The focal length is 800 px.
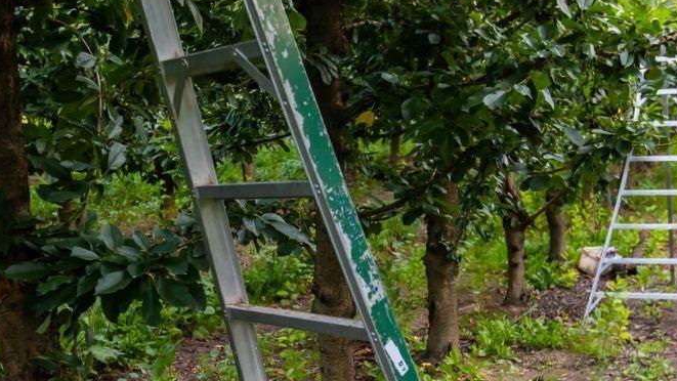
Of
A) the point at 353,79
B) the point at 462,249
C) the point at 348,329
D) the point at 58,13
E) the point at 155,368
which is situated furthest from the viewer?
the point at 462,249

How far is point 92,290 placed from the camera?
5.86 feet

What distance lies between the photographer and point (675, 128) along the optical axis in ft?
29.1

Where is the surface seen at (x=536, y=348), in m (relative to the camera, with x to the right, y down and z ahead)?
(1.38, 1.11, 5.64)

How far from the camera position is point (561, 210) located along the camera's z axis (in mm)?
8035

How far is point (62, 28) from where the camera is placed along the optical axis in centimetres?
259

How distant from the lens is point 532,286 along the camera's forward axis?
7330 millimetres

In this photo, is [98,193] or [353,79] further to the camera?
[353,79]

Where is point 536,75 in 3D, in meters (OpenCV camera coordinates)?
(0.62, -0.36, 2.56)

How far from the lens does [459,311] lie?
6.61 meters

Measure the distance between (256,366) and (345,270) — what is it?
561 mm

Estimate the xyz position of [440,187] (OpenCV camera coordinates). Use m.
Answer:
(0.43, -0.01, 3.44)

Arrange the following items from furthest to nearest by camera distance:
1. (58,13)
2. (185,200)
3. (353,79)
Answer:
(185,200) → (353,79) → (58,13)

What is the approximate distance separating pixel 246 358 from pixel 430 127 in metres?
1.08

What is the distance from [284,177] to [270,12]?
6911 mm

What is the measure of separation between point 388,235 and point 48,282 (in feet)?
20.9

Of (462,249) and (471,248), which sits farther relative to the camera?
(471,248)

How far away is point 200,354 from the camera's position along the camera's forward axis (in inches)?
213

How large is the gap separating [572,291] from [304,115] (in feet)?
20.3

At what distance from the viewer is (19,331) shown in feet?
6.81

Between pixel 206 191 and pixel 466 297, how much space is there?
17.7 ft

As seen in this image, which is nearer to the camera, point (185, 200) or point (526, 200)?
point (185, 200)

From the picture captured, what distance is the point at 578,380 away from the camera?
5.02m
